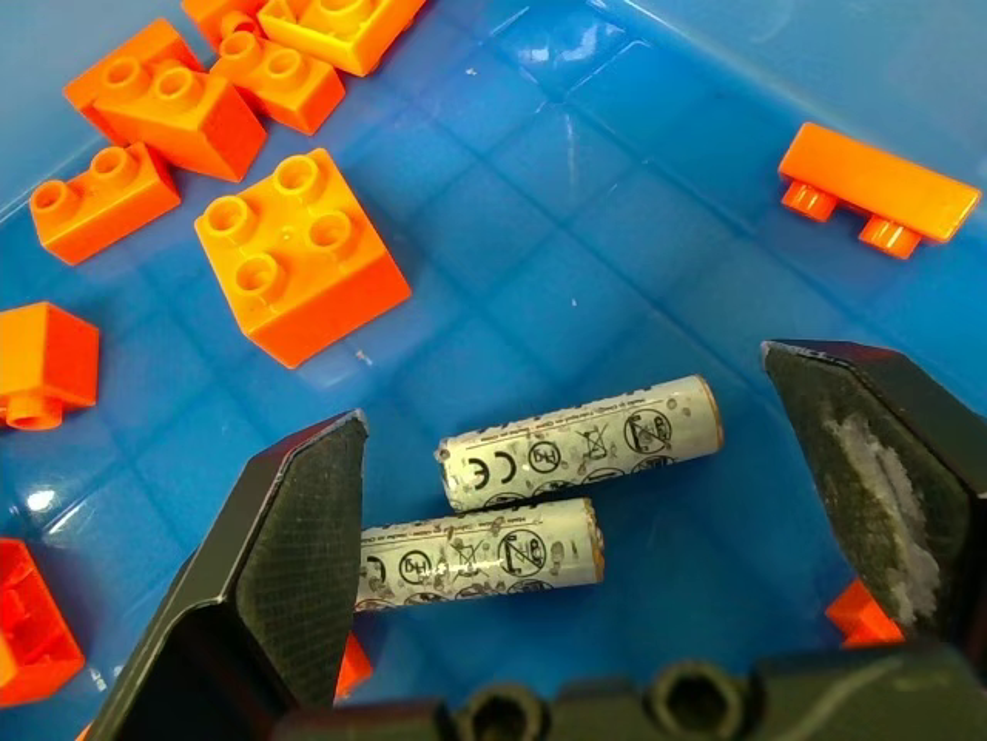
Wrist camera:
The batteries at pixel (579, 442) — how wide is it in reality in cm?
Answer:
1.4 cm.
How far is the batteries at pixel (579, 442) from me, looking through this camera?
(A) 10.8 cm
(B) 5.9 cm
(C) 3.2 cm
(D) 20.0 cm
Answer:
A
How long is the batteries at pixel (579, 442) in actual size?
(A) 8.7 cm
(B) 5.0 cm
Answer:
B
